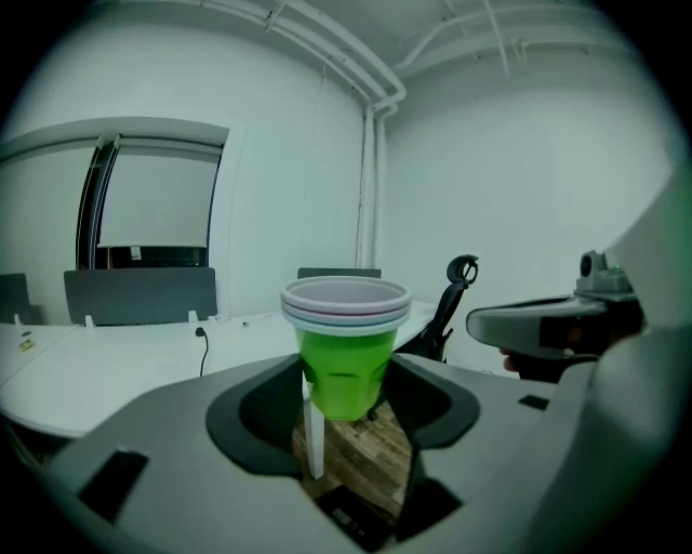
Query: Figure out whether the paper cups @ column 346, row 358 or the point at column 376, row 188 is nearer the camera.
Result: The paper cups @ column 346, row 358.
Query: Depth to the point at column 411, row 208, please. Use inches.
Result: About 53.4 inches from the camera.
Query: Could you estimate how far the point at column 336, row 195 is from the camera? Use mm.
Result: The depth is 1165 millimetres.
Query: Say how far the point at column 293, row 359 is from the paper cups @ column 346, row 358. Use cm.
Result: The distance is about 3.2 centimetres.
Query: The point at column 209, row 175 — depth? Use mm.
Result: Roughly 701 millimetres from the viewpoint.
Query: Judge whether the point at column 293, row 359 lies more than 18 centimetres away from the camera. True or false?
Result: False.
